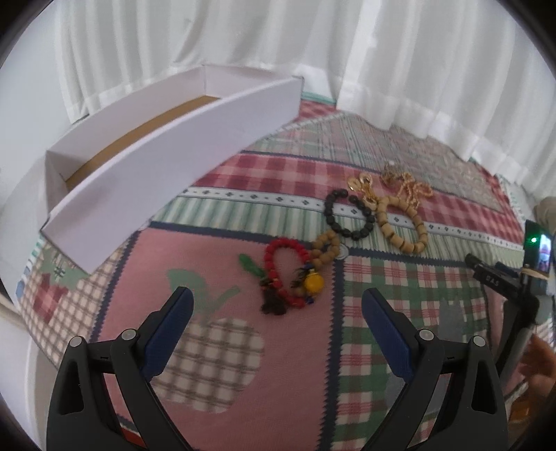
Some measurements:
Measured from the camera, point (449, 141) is forty-four centimetres away.
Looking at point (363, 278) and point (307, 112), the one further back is point (307, 112).
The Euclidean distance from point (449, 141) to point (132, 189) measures seventy-five centimetres.
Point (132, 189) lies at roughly twenty centimetres from the camera.
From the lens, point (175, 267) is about twenty-one centimetres away.
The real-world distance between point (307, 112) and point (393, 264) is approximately thirty-nine centimetres.
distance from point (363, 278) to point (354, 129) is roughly thirty-six centimetres
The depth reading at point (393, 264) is twenty-three centimetres.
